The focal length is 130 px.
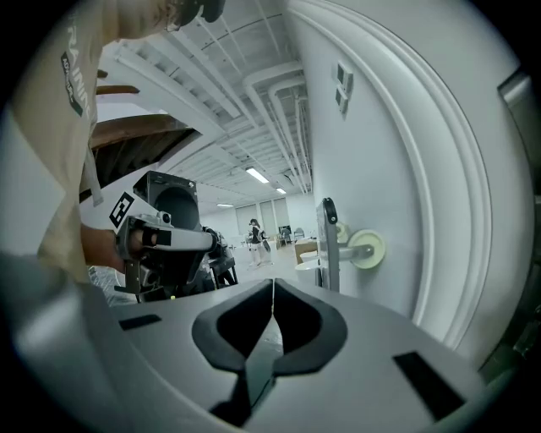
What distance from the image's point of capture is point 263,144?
2.237 meters

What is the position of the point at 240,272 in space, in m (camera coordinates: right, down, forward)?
(-0.927, 1.598, 3.318)

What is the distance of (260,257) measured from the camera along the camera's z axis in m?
3.898

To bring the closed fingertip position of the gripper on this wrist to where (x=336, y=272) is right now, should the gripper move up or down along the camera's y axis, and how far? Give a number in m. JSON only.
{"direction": "down", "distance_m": 0.106}

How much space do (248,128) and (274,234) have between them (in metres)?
3.171

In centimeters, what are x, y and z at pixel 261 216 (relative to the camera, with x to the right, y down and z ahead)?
(-39.5, 5.0, 412.6)

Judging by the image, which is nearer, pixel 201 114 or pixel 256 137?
pixel 201 114

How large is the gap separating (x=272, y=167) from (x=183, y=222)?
104.92 inches

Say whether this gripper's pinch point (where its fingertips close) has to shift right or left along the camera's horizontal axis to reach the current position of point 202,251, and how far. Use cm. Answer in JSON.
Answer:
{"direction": "left", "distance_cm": 8.9}

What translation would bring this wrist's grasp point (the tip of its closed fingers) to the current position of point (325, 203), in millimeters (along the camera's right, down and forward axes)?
(150, -86, 229)

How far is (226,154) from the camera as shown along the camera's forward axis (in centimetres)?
235.1

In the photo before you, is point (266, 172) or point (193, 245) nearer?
point (193, 245)

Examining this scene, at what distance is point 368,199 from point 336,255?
25.8 centimetres

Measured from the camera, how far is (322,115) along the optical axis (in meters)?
0.730

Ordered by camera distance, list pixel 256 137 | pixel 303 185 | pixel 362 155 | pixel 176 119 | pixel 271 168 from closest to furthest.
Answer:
1. pixel 362 155
2. pixel 176 119
3. pixel 256 137
4. pixel 271 168
5. pixel 303 185

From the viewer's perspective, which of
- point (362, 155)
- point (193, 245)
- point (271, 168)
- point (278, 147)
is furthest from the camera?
point (271, 168)

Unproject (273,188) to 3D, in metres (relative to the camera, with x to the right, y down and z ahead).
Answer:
(-0.010, -0.826, 3.810)

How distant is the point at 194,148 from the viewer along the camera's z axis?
163.7 cm

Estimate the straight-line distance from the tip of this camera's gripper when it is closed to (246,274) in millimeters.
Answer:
3508

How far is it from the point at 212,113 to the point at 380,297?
218.8 centimetres

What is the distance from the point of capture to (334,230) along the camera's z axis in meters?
0.318

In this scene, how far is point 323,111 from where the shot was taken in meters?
0.673

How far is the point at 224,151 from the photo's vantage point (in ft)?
7.443

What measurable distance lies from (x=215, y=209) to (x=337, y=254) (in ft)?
14.596

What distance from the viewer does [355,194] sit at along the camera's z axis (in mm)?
540

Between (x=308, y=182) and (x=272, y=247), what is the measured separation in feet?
8.077

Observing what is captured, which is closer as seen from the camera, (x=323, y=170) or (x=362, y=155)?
(x=362, y=155)
